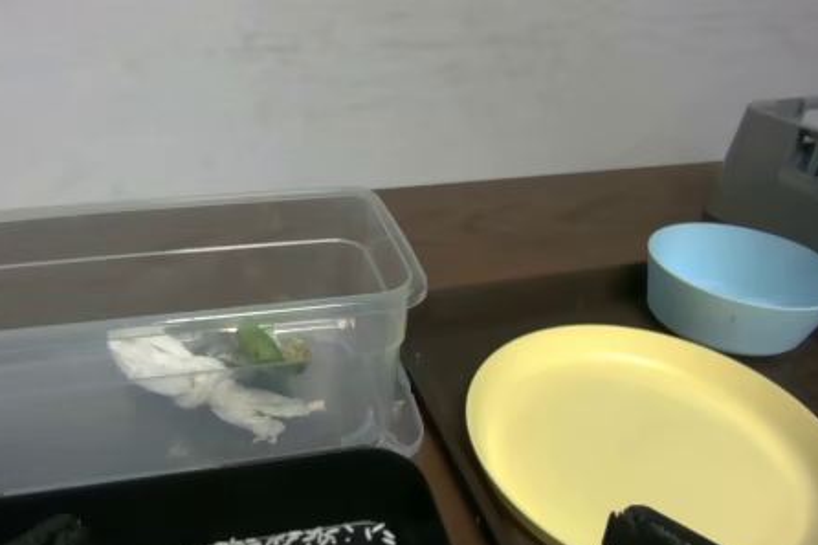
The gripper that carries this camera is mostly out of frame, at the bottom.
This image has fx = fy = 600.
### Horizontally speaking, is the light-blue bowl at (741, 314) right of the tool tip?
yep

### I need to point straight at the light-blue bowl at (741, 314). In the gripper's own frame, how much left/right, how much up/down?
The gripper should go 0.244 metres right and 0.079 metres down.

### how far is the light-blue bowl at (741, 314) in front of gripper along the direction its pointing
Around 0.262 metres forward.

